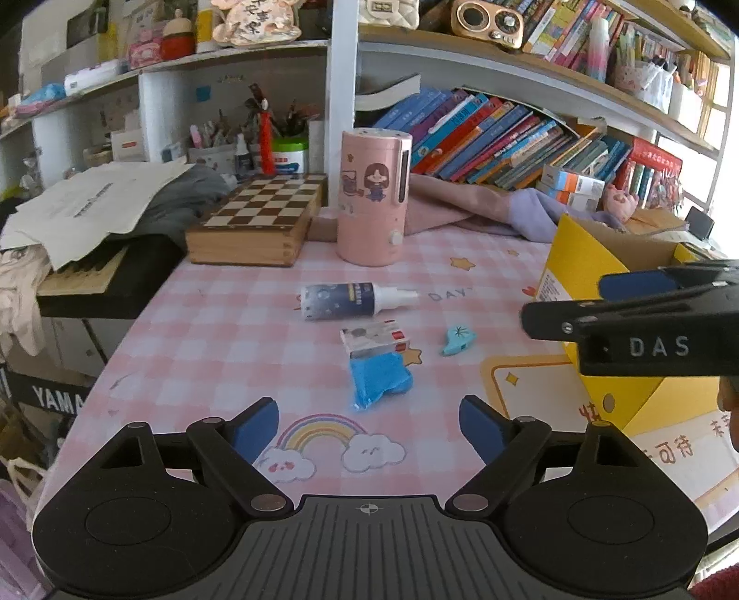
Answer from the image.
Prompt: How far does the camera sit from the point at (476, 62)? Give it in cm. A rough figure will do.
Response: 52 centimetres.

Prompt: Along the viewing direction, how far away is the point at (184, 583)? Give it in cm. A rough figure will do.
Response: 4 centimetres.

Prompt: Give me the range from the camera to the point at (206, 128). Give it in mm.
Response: 634 millimetres.

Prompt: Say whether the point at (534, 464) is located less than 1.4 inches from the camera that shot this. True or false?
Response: False.

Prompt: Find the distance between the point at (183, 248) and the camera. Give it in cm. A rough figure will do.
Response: 44 centimetres.

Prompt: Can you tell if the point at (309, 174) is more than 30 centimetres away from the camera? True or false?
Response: True.

